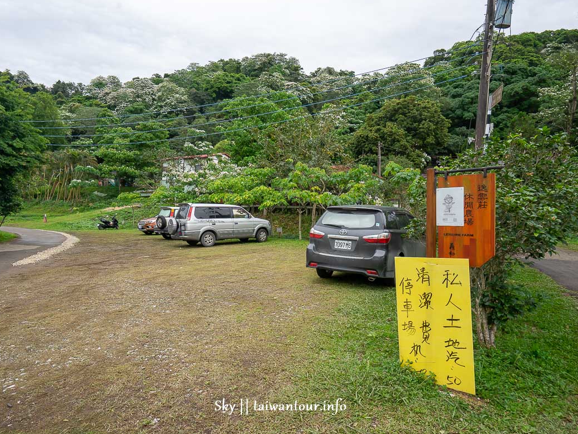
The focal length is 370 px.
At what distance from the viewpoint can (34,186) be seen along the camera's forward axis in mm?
41174

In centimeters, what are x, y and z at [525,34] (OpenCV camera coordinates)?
(2952, -2275, 4703)

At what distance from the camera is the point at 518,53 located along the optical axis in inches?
1563

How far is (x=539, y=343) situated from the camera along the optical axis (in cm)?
430

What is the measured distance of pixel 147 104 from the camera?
51974 mm

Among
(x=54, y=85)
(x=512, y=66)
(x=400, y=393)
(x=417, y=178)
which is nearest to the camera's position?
(x=400, y=393)

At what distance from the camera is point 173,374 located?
3.50 metres

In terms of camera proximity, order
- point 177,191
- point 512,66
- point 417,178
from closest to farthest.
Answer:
1. point 417,178
2. point 177,191
3. point 512,66

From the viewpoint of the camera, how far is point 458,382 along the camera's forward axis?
325 centimetres

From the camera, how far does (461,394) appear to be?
10.5ft

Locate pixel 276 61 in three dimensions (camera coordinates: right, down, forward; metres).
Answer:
(-2.23, -26.96, 64.27)

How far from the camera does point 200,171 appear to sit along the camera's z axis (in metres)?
23.0

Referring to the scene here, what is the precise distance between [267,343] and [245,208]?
16471mm

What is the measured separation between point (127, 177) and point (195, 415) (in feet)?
130

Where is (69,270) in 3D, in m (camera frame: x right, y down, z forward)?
(-5.67, 1.38, 9.47)

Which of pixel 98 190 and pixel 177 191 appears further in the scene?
pixel 98 190

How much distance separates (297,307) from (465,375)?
9.45 feet

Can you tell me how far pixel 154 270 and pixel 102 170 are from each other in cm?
3223

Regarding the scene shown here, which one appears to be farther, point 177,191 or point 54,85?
point 54,85

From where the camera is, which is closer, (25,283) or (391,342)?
(391,342)

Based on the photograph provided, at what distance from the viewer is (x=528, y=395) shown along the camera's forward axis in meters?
3.18

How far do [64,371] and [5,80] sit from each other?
1466cm

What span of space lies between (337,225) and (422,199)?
224 cm
